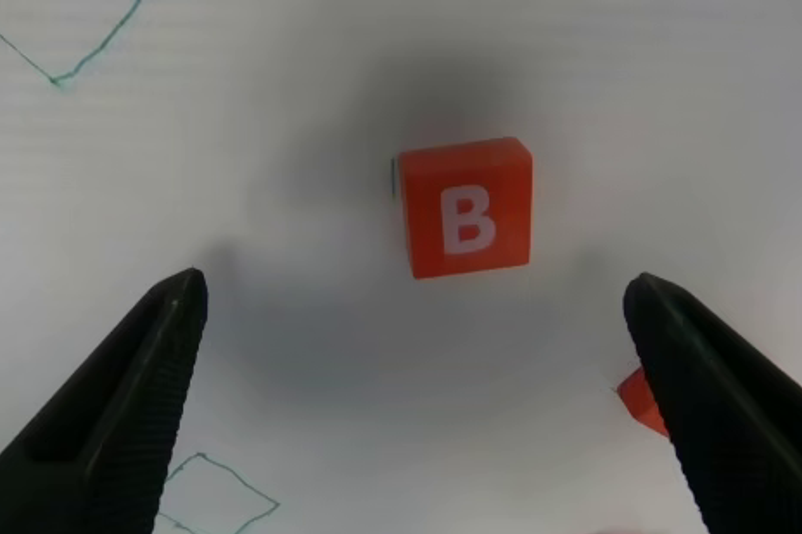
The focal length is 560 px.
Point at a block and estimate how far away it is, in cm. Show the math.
Pixel: (465, 182)
Edges: (404, 216), (531, 199)
Apparent size = √((531 − 404)² + (216 − 199)²) = 128 px
Physical size ≈ 3.0 cm
Depth = focal length × physical size / apparent size = 560 × 3.0 / 128 = 13.1 cm
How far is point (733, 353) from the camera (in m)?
0.095
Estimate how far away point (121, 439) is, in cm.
8.3
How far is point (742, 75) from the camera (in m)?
0.135
